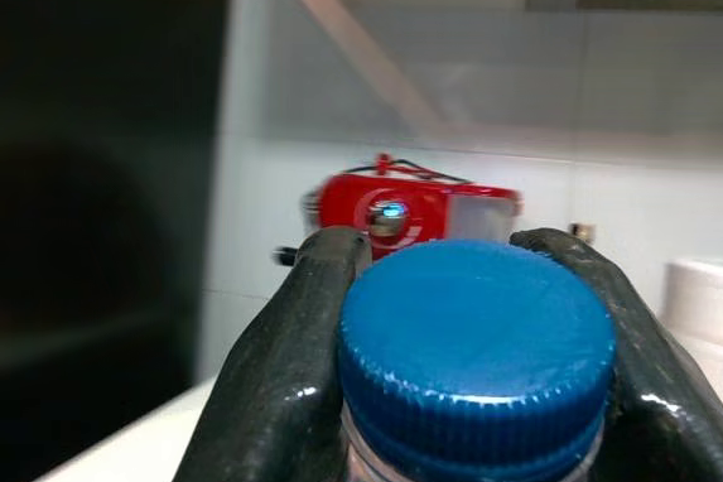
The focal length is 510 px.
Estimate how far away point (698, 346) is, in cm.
53.0
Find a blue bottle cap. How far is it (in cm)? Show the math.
Location: (477, 346)
Edges: (339, 353), (608, 385)
Size in the image = √((608 − 339)² + (385 − 353)²) = 271 px
Actual size ≈ 3.1 cm
Distance from the camera = focal length × actual size ÷ size in the image = 510 × 3.1 ÷ 271 = 5.8 cm
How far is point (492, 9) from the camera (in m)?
0.830
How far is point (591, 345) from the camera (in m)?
0.058
